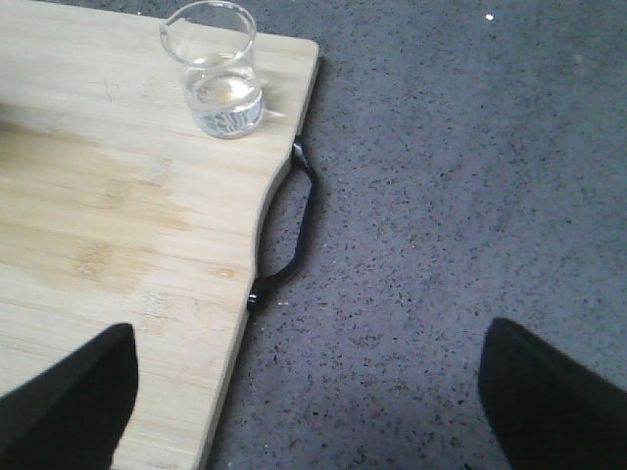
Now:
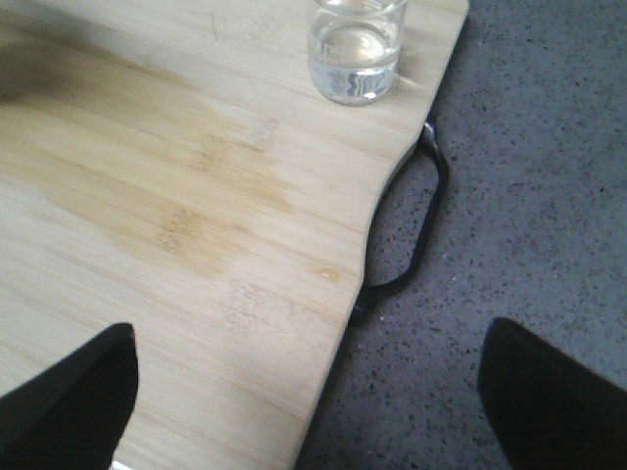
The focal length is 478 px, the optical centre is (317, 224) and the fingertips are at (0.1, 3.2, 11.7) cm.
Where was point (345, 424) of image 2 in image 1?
[256, 392]
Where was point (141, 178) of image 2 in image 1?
[55, 223]
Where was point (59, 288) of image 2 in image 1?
out of view
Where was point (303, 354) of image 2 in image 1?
[209, 339]
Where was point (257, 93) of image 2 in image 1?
[150, 140]
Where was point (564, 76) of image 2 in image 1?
[404, 93]
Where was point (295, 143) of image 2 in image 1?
[187, 175]
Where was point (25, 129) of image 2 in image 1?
out of view
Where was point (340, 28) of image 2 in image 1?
[211, 79]
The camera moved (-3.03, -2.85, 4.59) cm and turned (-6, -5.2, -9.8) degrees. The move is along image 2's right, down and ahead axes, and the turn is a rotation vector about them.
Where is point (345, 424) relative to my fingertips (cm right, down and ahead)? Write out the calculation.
Same point in image 1: (256, 392)
Lens distortion: small
With the camera's turn undone = (256, 392) rotated by (6, 5.2, 9.8) degrees = (278, 328)
Shift in y = 328 - 424 = -96 px
Pixels from centre = 328 - 224 = 104 px
Depth = (focal length * move down - pixels from centre * move ahead) / shift = (478 * (-2.85) - 104 * 4.59) / (-96) = (-1362.3 - 477.36) / (-96) = -1839.66 / (-96) = 19.2 cm
Right of the camera = (x - centre x) * depth / focal length = (345 - 317) * 19.2 / 478 = 1.1 cm
Down from the camera = (y - centre y) * depth / focal length = (424 - 224) * 19.2 / 478 = 8.0 cm
Offset = (right, down, depth) - fingertips = (1.1, 8.0, 19.2) - (0.1, 3.2, 11.7) = (1.0, 4.8, 7.5) cm
Between the fingers? no
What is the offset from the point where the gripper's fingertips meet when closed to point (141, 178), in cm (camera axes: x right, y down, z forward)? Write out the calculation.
Same point in image 1: (55, 223)
Lens distortion: small
With the camera's turn undone = (55, 223) rotated by (6, 5.2, 9.8) degrees = (114, 134)
Shift in y = 134 - 178 = -44 px
Pixels from centre = 134 - 224 = -90 px
Depth = (focal length * move down - pixels from centre * move ahead) / shift = (478 * (-2.85) - (-90) * 4.59) / (-44) = (-1362.3 - (-413.1)) / (-44) = -949.2 / (-44) = 21.6 cm
Right of the camera = (x - centre x) * depth / focal length = (141 - 317) * 21.6 / 478 = -8.0 cm
Down from the camera = (y - centre y) * depth / focal length = (178 - 224) * 21.6 / 478 = -2.1 cm
Offset = (right, down, depth) - fingertips = (-8.0, -2.1, 21.6) - (0.1, 3.2, 11.7) = (-8.1, -5.3, 9.9) cm
Between the fingers? no
